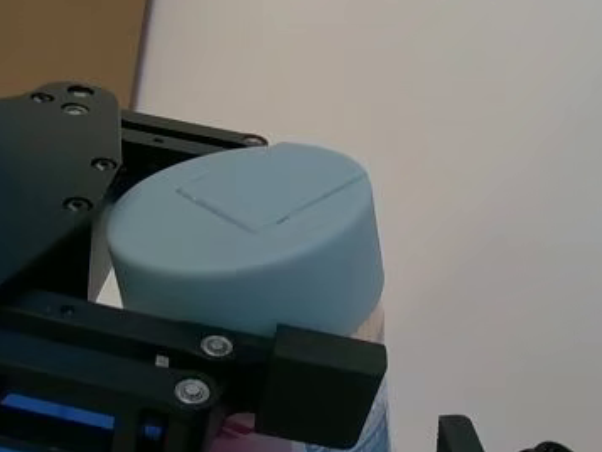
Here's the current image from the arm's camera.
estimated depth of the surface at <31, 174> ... 0.117 m
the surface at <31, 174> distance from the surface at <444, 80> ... 0.419 m
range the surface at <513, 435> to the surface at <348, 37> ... 0.337 m
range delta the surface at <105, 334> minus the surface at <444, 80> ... -0.398 m
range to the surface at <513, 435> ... 0.470 m
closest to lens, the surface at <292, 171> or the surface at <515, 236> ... the surface at <292, 171>
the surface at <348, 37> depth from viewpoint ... 0.558 m
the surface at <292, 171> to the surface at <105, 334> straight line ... 0.044 m
